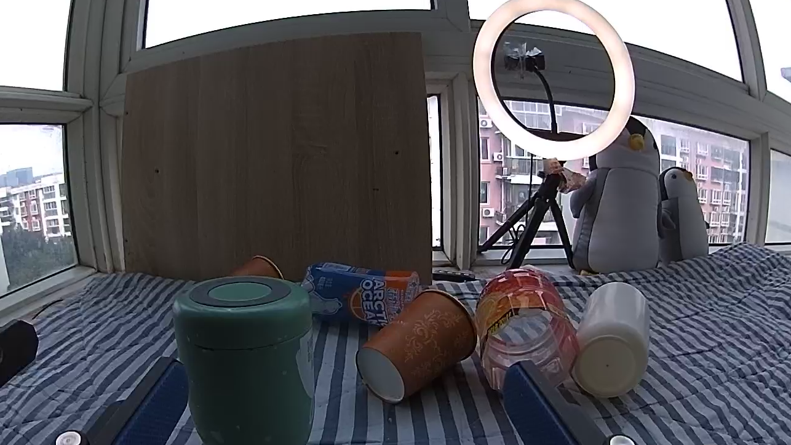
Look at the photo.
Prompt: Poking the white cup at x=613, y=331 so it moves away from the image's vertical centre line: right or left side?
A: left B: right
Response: A

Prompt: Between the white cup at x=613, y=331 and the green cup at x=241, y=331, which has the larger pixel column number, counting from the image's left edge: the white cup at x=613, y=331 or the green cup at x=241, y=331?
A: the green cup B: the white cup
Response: B

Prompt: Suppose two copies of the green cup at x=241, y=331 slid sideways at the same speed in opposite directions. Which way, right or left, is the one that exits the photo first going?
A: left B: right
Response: A

